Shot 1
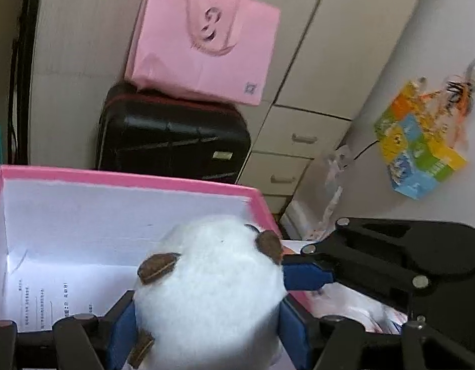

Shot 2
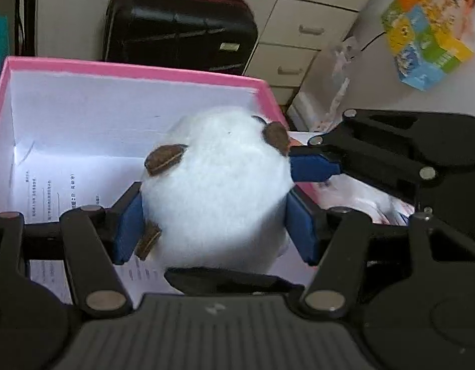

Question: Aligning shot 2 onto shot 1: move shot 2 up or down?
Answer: down

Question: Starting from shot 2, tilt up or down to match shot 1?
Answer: up

